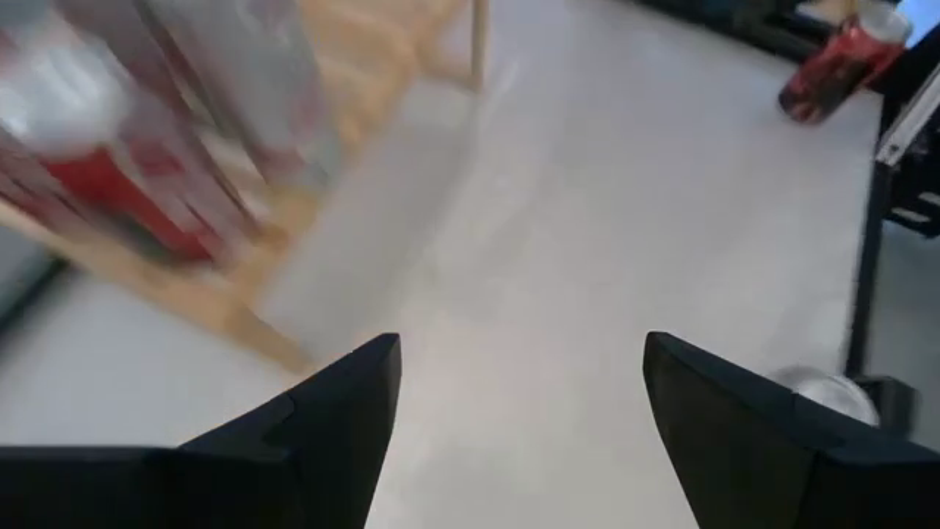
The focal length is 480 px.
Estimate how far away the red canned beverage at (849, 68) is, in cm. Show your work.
Physical span ≈ 6.0 cm
Edges: (825, 45), (865, 84)
Span in the image = √((865 - 825)² + (84 - 45)²) = 56 px
Distance = focal length × physical span / span in the image = 480 × 6.0 / 56 = 51.4 cm
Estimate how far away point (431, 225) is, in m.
0.496
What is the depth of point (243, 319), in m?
0.281
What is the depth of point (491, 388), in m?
0.438
